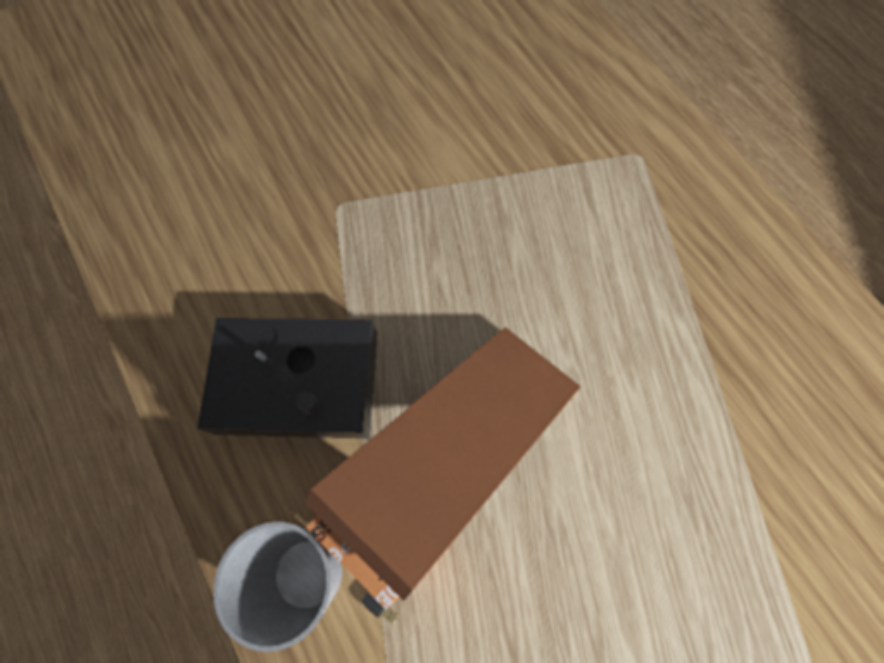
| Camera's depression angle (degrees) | 71° |
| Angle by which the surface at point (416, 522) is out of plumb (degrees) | 56° |
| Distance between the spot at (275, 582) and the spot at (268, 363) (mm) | 185 mm |
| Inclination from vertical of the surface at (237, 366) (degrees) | 90° |
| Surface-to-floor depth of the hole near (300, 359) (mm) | 23 mm |
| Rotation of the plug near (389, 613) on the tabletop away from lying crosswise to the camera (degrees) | 35° |
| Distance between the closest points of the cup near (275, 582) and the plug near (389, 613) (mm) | 22 mm |
